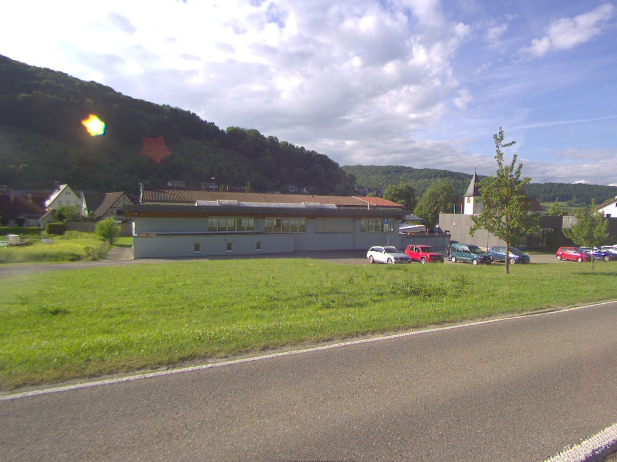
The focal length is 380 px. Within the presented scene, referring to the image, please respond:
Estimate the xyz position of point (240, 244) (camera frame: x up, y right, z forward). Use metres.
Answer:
(-1.33, -6.91, 39.28)

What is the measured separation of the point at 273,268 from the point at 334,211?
25.6 metres

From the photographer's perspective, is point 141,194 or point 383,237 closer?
point 383,237

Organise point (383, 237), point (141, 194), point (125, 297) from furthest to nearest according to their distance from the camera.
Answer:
point (141, 194) → point (383, 237) → point (125, 297)

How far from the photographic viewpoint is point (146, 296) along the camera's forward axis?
11.0 m

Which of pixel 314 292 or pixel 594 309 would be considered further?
pixel 314 292

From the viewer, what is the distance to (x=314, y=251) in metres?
39.7

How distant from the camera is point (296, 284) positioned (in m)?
12.7

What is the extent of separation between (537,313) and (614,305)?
87.2 inches

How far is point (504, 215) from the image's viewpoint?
19331 millimetres

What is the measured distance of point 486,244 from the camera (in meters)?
56.3

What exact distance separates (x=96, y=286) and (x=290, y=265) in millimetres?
11041

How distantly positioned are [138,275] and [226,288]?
7242 millimetres

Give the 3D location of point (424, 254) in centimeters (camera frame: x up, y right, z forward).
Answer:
(-188, 971, 3137)

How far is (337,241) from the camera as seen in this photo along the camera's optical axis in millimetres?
45620

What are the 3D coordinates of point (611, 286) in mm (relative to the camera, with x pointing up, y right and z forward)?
(-1559, 8887, 10757)

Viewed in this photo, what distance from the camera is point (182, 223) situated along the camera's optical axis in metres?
39.0

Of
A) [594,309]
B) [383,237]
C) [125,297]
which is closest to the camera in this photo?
[594,309]

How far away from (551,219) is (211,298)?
197 ft

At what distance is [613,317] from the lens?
6561mm

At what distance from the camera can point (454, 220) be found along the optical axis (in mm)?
62251

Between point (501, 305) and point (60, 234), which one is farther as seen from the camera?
point (60, 234)

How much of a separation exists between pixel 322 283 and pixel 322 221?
105ft
